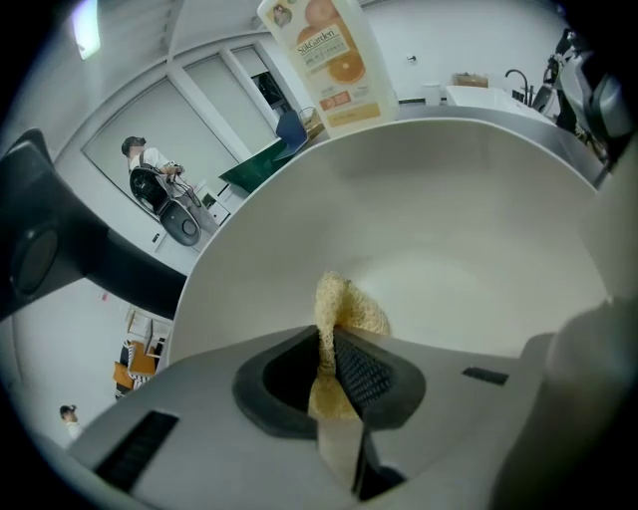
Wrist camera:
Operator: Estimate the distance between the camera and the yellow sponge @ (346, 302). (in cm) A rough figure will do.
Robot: approx. 11 centimeters
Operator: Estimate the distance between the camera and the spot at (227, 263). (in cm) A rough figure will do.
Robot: approx. 10 centimeters
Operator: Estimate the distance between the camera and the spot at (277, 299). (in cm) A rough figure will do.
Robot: approx. 13 centimeters
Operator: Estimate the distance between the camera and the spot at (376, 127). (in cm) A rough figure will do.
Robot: approx. 8 centimeters
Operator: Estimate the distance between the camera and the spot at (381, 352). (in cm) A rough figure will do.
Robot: approx. 5 centimeters
